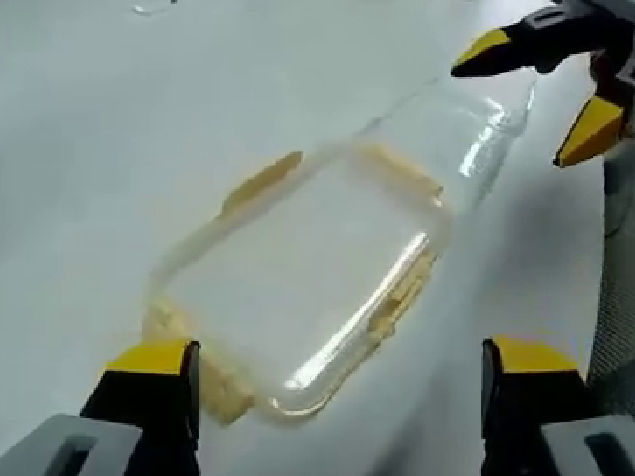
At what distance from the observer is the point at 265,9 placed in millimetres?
435

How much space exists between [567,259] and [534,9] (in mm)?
1153

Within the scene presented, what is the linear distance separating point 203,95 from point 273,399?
0.806ft

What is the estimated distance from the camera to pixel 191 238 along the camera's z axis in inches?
8.11

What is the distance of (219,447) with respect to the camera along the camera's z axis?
0.143 metres

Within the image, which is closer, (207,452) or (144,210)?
(207,452)

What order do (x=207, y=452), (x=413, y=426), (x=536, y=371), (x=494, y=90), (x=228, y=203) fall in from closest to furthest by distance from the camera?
(x=536, y=371) → (x=207, y=452) → (x=413, y=426) → (x=228, y=203) → (x=494, y=90)

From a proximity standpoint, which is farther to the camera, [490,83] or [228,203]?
[490,83]

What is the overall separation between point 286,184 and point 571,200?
26.1 cm

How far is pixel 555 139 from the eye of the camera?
0.353 metres

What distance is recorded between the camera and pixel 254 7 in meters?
0.436

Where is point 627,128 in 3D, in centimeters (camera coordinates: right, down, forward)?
(18.4, -5.7, 15.7)

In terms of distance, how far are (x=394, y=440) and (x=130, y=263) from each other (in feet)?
0.533

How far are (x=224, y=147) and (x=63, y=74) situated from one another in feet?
0.698

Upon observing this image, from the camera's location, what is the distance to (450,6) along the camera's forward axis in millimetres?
626

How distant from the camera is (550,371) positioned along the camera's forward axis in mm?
81

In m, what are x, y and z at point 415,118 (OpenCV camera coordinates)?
(0.090, -0.109, 0.320)

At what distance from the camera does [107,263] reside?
0.609 ft

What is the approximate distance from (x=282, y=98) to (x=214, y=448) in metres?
0.269

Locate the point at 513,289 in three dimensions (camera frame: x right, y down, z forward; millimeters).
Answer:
(126, 38, 219)

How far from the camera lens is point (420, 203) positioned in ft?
0.827

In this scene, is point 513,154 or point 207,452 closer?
point 207,452

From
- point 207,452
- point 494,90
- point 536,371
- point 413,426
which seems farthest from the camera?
point 494,90
